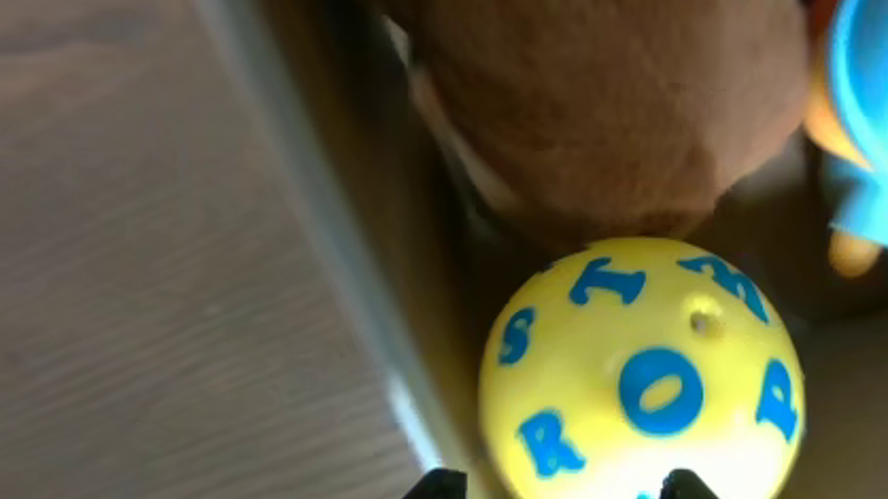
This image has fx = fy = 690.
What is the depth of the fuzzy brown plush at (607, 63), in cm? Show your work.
Physical span ≈ 7.3 cm
Endpoints: (417, 63), (808, 63)
Span in the image = 808 - 417 = 391 px
Distance from the camera = focal length × physical span / span in the image = 690 × 7.3 / 391 = 12.9 cm
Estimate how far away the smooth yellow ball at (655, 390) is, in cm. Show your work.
Physical span ≈ 5.8 cm
Endpoints: (493, 456), (787, 337)
Span in the image = √((787 - 493)² + (456 - 337)²) = 317 px
Distance from the camera = focal length × physical span / span in the image = 690 × 5.8 / 317 = 12.6 cm
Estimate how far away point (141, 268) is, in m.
0.219
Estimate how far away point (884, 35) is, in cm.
12.0
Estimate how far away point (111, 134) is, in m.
0.207
